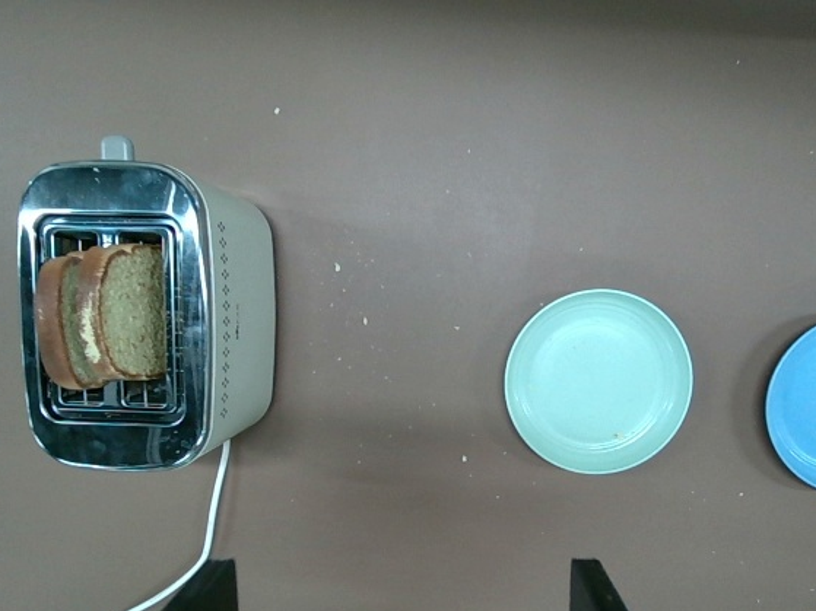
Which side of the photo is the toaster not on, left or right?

right

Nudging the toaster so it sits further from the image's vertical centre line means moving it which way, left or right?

left

